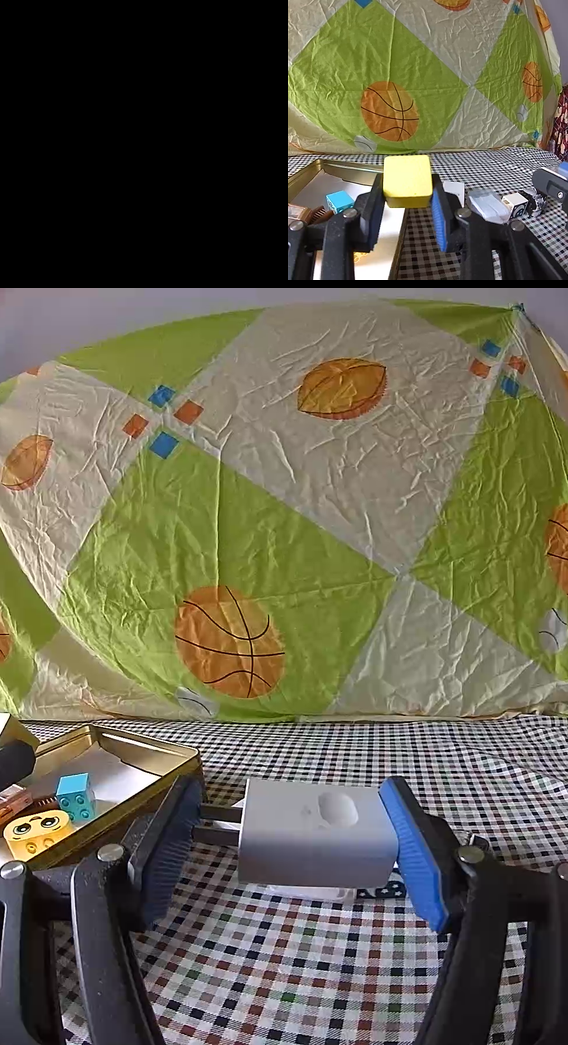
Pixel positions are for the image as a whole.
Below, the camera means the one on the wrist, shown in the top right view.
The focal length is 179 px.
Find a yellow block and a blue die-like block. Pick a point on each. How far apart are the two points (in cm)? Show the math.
Yellow block: pixel (407, 180), depth ≈ 10.4 cm
Blue die-like block: pixel (338, 201), depth ≈ 22.9 cm
Offset across the image ≈ 12.0 cm
Depth offset = 22.9 − 10.4 = 12.5 cm
Distance = √(offset across the image² + depth offset²) = √(12.0² + 12.5²) = 17.3 cm
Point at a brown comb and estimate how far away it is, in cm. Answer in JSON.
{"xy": [320, 213], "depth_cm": 22.0}
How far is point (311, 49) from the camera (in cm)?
37.0
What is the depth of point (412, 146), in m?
0.509
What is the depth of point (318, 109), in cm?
42.3
